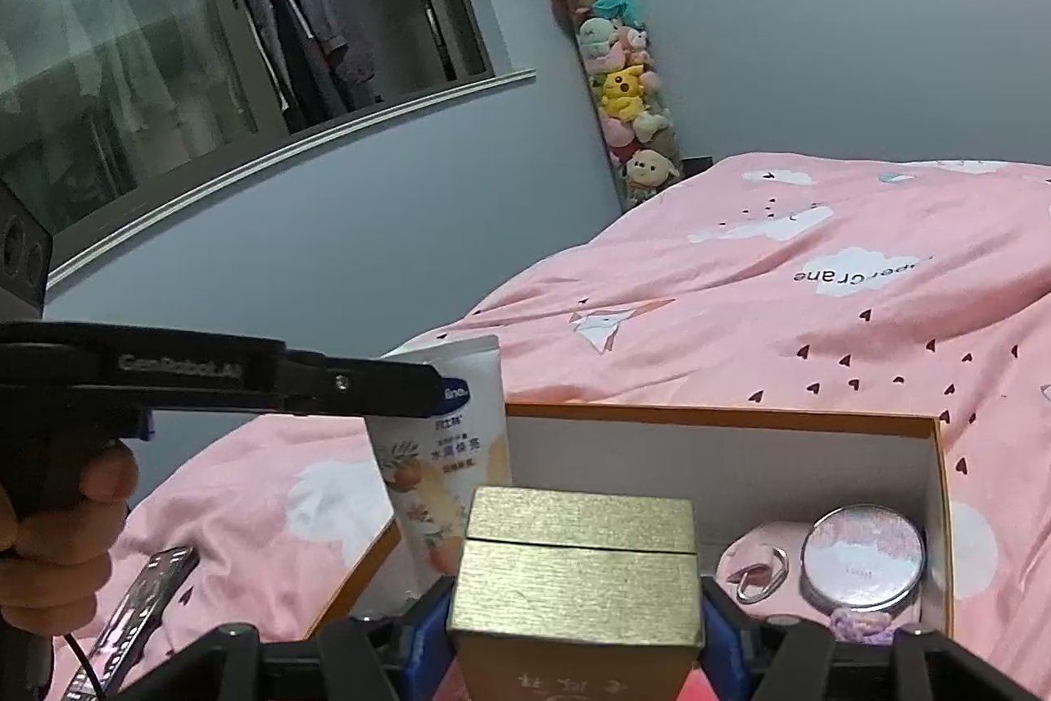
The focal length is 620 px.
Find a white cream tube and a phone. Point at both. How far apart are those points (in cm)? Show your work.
White cream tube: pixel (446, 484), depth ≈ 22.4 cm
Phone: pixel (138, 607), depth ≈ 34.7 cm
Gap in the image plane ≈ 28.8 cm
Depth gap = 34.7 - 22.4 = 12.3 cm
Total distance = √(gap in the image plane² + depth gap²) = √(28.8² + 12.3²) = 31.3 cm
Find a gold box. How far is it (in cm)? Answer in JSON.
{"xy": [581, 607], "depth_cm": 12.5}
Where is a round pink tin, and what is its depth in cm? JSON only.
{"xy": [863, 557], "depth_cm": 31.1}
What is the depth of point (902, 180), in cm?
93.2
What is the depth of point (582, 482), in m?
0.427
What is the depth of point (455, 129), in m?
1.687
